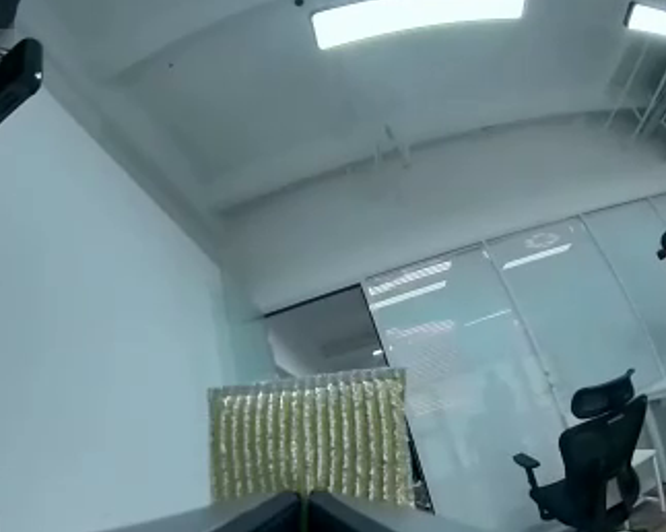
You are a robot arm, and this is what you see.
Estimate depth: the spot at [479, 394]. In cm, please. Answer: The depth is 205.0 cm.
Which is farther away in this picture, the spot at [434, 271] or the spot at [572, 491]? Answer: It would be the spot at [434, 271].
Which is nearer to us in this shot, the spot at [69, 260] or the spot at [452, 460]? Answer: The spot at [69, 260] is nearer the lens.
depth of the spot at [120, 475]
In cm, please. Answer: It's 65.6 cm away.
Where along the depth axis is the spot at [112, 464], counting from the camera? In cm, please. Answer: That's 64.8 cm.
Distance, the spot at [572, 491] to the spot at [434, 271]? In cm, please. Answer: 186.1 cm
